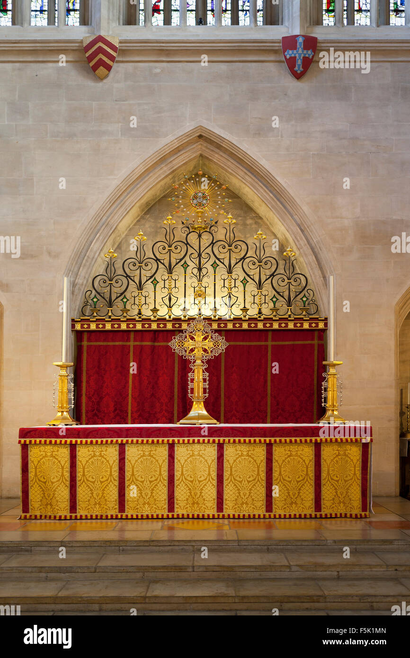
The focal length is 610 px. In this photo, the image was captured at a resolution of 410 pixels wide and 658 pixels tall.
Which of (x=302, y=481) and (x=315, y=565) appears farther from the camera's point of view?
(x=302, y=481)

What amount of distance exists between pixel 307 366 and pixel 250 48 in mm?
4016

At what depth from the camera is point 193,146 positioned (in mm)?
7879

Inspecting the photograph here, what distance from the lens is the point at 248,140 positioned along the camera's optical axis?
303 inches

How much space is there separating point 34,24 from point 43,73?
1.09m

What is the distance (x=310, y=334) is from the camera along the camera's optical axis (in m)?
7.42

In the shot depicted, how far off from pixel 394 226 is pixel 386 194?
1.36 ft

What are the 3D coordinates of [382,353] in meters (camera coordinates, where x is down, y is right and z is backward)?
(0.29, 2.12, -7.33)

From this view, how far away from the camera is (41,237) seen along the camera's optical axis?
750cm

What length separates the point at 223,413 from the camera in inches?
290

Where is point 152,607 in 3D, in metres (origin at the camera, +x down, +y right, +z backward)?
(1.75, -0.33, -3.86)

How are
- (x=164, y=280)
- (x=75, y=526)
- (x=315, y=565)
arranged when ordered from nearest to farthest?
(x=315, y=565)
(x=75, y=526)
(x=164, y=280)

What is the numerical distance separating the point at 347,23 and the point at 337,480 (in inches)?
236

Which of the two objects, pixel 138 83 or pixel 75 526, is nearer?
pixel 75 526

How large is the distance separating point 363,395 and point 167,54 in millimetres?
4856

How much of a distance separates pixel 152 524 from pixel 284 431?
139 cm

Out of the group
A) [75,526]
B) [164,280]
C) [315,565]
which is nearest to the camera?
[315,565]

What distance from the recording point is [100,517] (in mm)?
5395

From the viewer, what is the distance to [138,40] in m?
7.58

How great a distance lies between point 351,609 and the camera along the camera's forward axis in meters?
3.85

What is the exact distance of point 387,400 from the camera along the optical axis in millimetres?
7270

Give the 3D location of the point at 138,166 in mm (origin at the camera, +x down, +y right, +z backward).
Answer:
(-2018, -820, -7617)

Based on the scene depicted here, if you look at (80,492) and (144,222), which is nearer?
(80,492)
